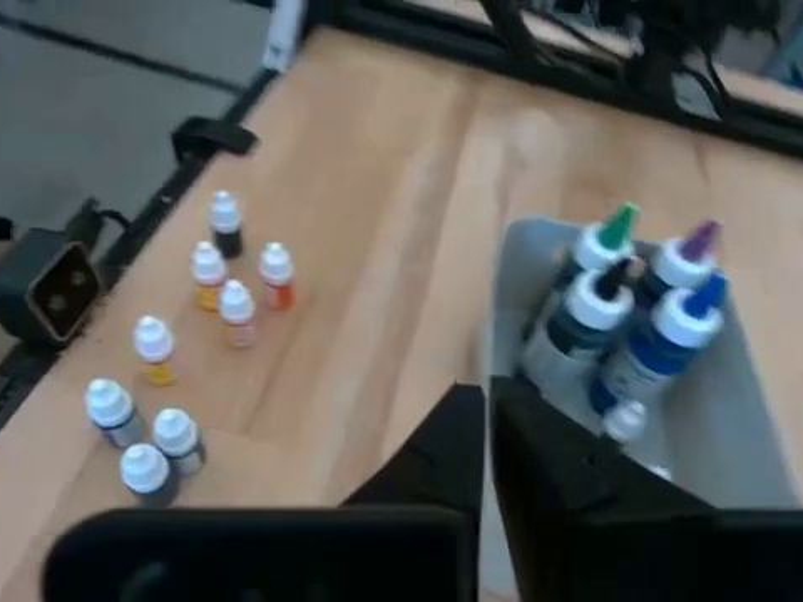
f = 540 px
Q1. Loading items starting from the right side of the image, is the blue-tipped bottle located at (673, 335) loaded before or after the small white-capped bottle located at (112, 410)?
A1. Before.

Q2. If the blue-tipped bottle located at (673, 335) gets towed away from the middle of the image, which side goes last, right or left?
A2. Left.

